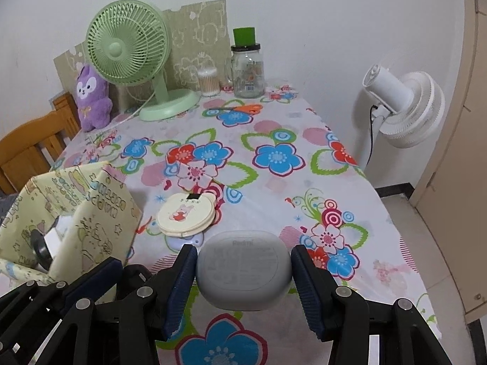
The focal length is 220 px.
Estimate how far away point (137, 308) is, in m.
0.064
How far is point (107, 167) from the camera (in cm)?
20.6
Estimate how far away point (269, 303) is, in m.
0.100
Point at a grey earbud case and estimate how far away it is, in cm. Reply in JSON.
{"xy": [243, 265], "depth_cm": 10.6}
